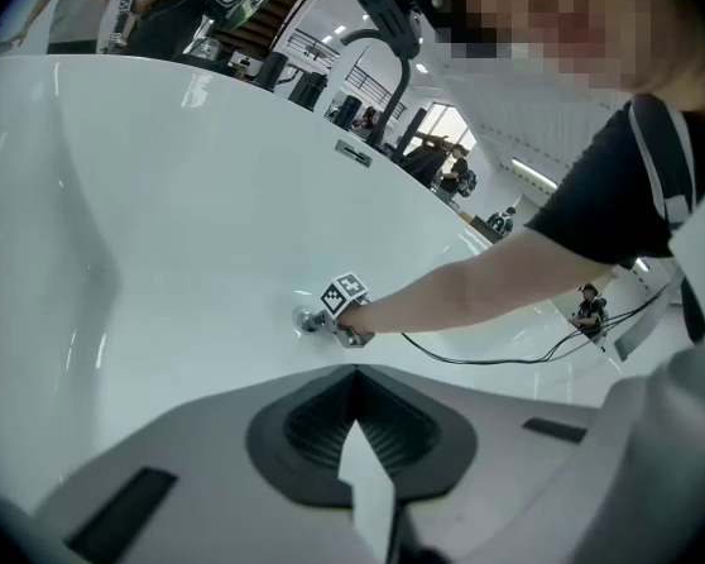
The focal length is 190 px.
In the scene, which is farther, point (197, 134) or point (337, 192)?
point (337, 192)

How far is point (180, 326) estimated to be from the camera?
350mm

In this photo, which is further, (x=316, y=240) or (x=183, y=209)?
(x=316, y=240)

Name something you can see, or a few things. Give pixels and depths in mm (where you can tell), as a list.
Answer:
- black cable [507,362]
- stopper [306,320]: 551 mm

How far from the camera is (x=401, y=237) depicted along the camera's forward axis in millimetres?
691

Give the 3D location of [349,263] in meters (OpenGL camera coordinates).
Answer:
(-0.011, 0.061, -0.630)

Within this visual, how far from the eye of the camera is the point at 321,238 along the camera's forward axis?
52.5 cm

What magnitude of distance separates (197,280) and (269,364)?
0.874ft

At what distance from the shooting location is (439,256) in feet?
2.680

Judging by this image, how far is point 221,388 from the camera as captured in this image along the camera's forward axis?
0.337 metres

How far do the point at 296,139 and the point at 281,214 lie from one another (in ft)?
0.573

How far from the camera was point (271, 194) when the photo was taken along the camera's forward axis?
15.19 inches

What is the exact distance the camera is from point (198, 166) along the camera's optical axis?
271 mm

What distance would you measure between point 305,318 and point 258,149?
17.61 inches

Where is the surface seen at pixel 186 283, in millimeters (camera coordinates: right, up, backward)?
(-388, -9, -366)

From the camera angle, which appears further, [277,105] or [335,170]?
[335,170]

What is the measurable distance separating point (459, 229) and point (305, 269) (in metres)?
0.681

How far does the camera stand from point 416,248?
77.0cm
